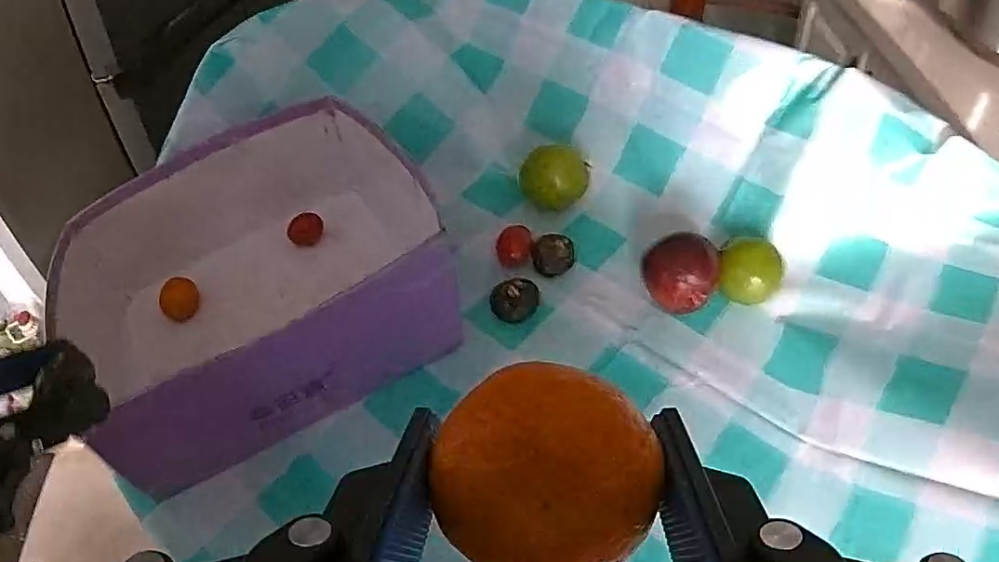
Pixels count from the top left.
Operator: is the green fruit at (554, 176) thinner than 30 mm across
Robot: nope
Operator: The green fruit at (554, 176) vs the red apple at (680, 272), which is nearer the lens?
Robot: The red apple, it seems.
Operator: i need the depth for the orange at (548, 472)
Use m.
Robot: It's roughly 0.090 m from the lens.
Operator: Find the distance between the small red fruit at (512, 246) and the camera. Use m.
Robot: 0.499 m or so.
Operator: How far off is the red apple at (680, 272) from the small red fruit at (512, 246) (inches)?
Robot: Looks like 5.8 in.
